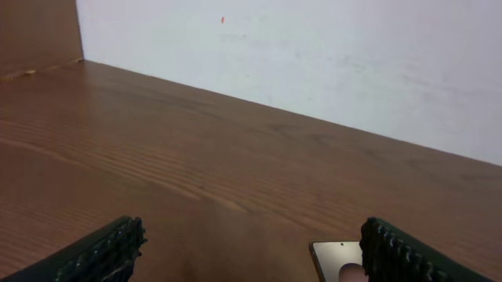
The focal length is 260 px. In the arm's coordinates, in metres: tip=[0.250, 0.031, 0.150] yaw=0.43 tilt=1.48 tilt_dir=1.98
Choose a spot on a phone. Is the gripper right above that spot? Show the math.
Phone: pixel (332, 257)
Going straight down, the gripper lands: below the picture
Gap right in the picture: about 0.121 m
Gap up in the picture: about 0.108 m
Picture right, in the arm's axes = (cos(yaw), sin(yaw)) = (cos(0.43), sin(0.43)) = (0.909, 0.417)
Picture up, in the arm's axes = (-sin(yaw), cos(yaw)) = (-0.417, 0.909)
Move = gap right * picture right + gap up * picture up = 0.121 * (0.909, 0.417) + 0.108 * (-0.417, 0.909) = (0.065, 0.149) m
New position = tip + move = (0.250, 0.031) + (0.065, 0.149) = (0.315, 0.180) m
Distance to move = sqrt(0.065^2 + 0.149^2) = 0.163 m
Lined up (within 0.02 m)? 0.163 >= 0.02, so no
